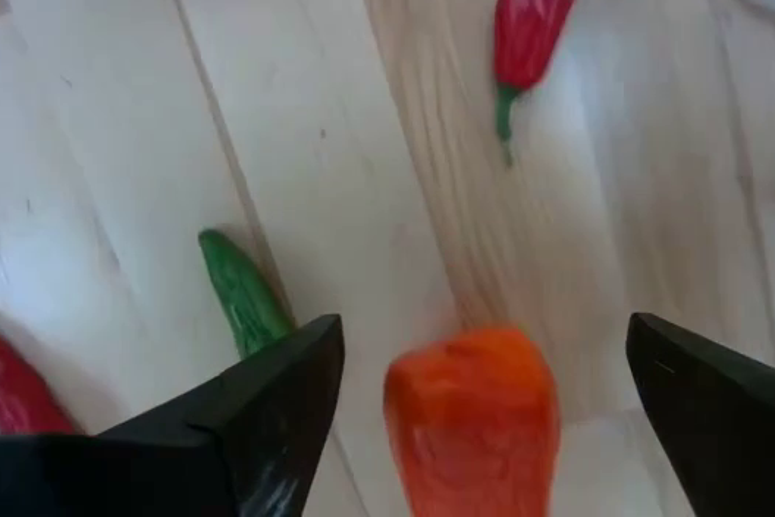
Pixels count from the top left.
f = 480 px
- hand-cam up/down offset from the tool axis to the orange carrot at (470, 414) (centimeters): down by 1.3
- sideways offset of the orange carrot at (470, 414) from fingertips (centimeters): left by 0.4
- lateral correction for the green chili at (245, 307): left
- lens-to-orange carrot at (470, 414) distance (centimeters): 10.4
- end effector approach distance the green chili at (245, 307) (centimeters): 1.5
